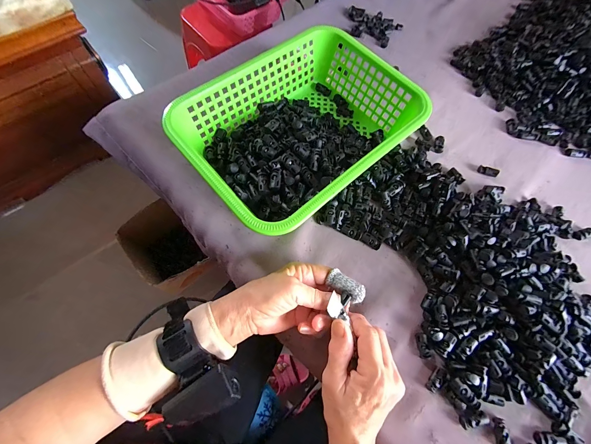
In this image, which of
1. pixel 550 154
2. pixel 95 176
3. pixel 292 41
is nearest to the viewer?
pixel 292 41

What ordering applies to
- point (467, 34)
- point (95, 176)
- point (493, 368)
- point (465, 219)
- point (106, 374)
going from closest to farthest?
1. point (106, 374)
2. point (493, 368)
3. point (465, 219)
4. point (467, 34)
5. point (95, 176)

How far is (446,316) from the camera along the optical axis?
307mm

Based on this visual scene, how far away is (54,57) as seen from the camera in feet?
2.163

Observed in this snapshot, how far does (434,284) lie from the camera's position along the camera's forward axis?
330 millimetres

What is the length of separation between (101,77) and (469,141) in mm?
974

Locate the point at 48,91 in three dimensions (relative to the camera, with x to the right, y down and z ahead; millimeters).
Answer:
(-651, -343, 704)

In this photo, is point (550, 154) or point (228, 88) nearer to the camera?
point (228, 88)

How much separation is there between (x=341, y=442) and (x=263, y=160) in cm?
30.1

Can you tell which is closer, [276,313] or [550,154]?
[276,313]

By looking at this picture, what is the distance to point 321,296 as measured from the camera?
0.277 meters

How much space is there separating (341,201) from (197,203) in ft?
0.645

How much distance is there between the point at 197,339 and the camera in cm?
25.4

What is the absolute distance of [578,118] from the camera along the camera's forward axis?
0.442 metres

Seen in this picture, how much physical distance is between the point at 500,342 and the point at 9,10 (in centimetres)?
102.7

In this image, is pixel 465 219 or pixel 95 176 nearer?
pixel 465 219

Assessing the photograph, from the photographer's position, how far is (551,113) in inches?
17.69

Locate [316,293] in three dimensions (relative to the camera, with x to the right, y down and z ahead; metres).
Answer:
(0.021, 0.074, 0.275)

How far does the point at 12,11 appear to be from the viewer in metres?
0.552

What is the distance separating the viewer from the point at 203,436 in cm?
32.4

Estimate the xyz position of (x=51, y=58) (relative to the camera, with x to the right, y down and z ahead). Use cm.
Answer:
(-59.7, -39.9, 65.3)

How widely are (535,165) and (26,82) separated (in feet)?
3.565

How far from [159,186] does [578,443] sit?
1.873ft
